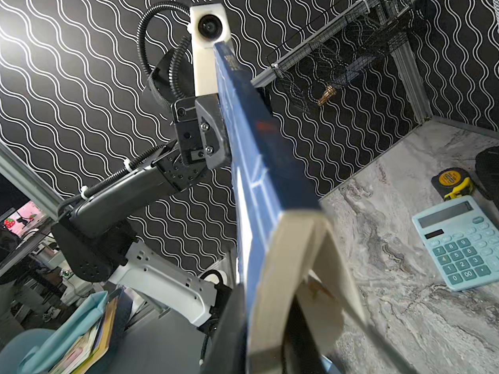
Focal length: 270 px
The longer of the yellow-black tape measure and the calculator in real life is the calculator.
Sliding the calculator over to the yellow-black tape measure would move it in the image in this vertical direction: up.
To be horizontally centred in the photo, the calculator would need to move left.
